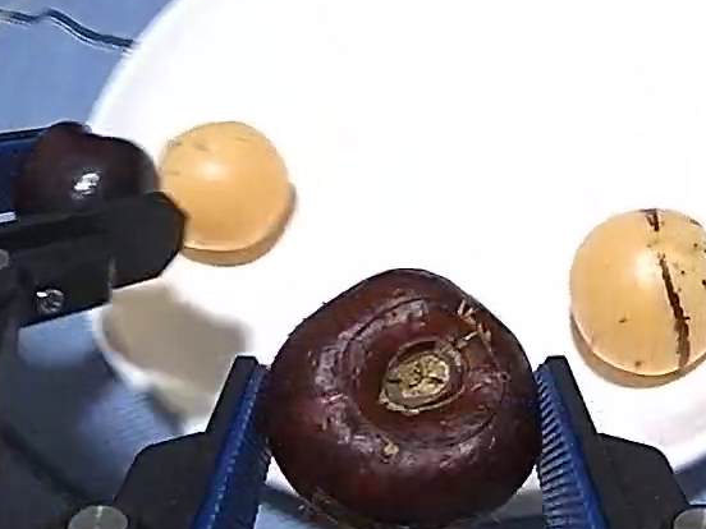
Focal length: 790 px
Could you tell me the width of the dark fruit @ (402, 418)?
4.0cm
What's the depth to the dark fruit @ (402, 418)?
10.9cm
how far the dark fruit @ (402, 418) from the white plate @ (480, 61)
19.0cm
